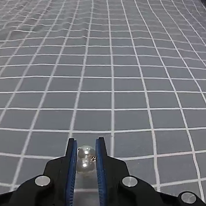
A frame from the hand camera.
Out of the pearl earring at 85,160 and pixel 48,114, closest to the camera is the pearl earring at 85,160.
The range from the camera to pixel 132,163 is 19.9cm.
From where the picture was taken, pixel 77,60 is about 34.3cm away.
The estimated depth of pixel 102,68 from the camera is 32.7cm.
Pixel 128,140 sits 22.1cm from the camera.
The depth of pixel 86,26 is 45.4cm.
